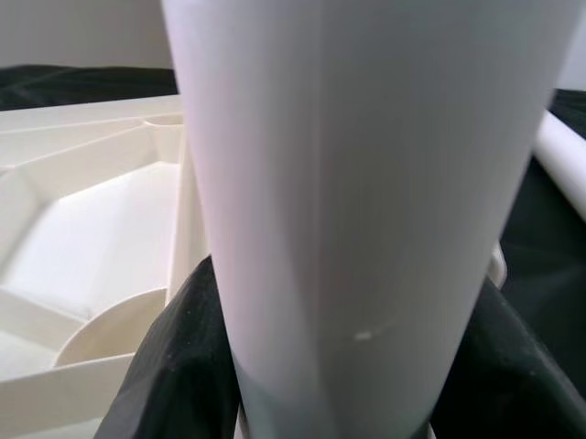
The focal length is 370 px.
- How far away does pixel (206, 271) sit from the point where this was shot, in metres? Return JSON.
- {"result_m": 0.070}
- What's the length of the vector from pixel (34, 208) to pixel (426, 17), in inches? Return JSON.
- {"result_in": 11.0}
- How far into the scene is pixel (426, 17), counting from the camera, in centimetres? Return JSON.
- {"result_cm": 3.9}
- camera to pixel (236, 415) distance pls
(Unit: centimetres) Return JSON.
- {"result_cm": 6.6}
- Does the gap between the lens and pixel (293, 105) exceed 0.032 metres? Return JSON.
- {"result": true}
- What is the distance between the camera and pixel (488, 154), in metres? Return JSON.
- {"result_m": 0.047}
